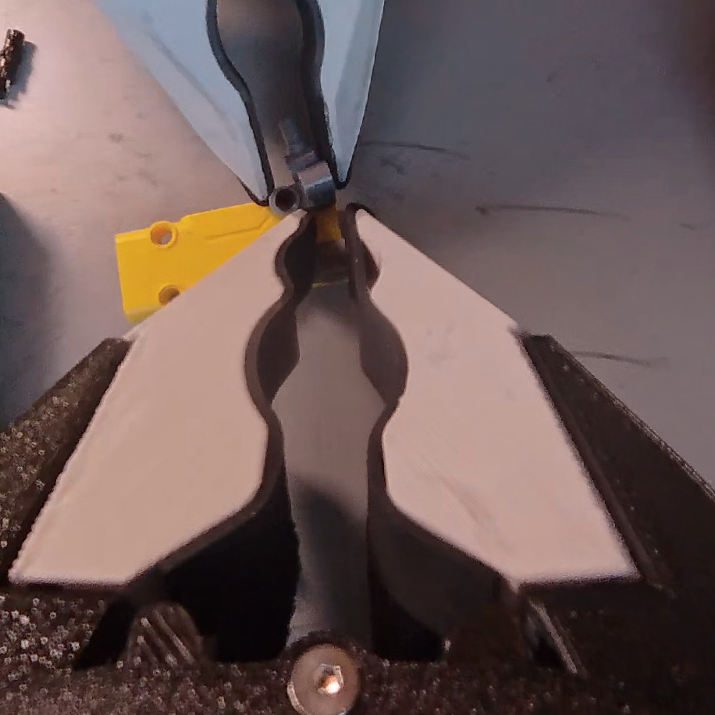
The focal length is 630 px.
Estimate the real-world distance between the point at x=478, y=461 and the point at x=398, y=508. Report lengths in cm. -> Estimated: 1.2 centimeters.
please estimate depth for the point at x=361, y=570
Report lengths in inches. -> That's 6.0 inches.
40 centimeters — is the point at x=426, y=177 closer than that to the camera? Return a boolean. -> True
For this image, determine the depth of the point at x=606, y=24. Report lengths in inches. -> 6.5 inches.
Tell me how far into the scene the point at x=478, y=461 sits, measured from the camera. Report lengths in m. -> The camera is 0.079 meters from the point at x=478, y=461.
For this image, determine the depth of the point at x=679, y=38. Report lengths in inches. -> 6.4 inches.
